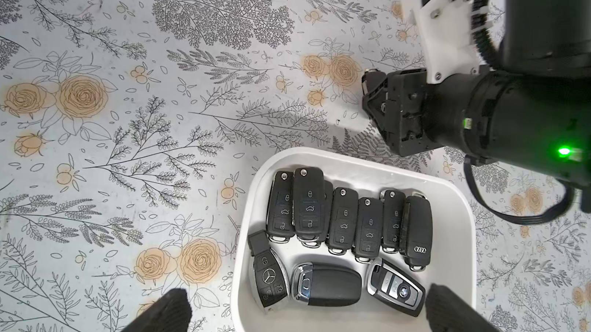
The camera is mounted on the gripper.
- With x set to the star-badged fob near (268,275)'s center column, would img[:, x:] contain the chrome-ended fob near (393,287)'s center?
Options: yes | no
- yes
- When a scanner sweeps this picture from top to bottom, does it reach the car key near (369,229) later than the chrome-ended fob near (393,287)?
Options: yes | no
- no
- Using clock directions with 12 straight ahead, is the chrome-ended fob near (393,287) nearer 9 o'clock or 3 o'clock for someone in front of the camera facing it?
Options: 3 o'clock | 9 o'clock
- 9 o'clock
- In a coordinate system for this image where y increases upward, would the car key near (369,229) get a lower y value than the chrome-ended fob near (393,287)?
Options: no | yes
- no
